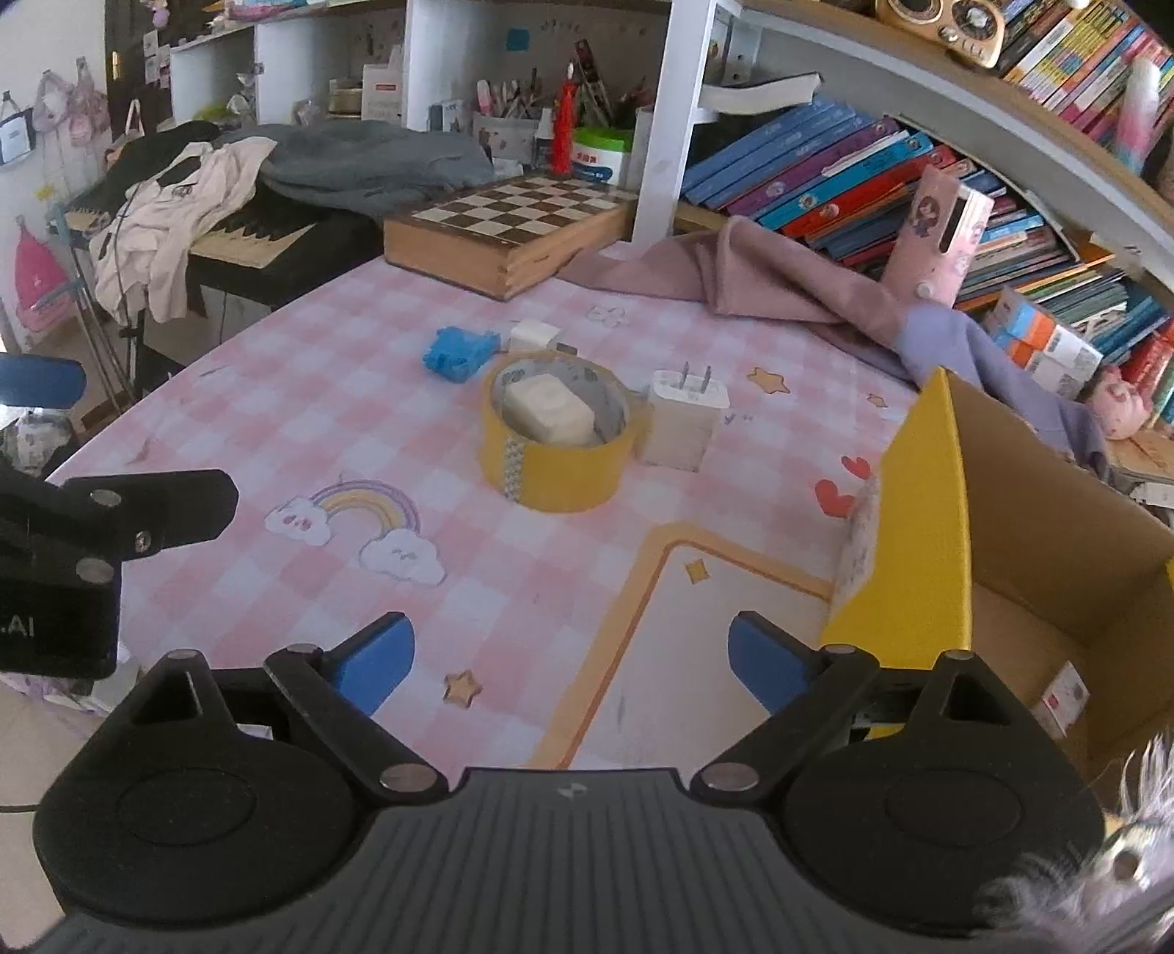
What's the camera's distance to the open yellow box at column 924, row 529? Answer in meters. 0.183 meters.
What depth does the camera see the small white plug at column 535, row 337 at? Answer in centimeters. 37.0 centimeters.
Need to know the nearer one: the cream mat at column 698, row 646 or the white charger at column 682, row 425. The cream mat.
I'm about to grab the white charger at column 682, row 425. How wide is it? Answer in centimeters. 4.1 centimeters.
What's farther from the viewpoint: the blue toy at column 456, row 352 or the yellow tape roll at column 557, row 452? The blue toy.
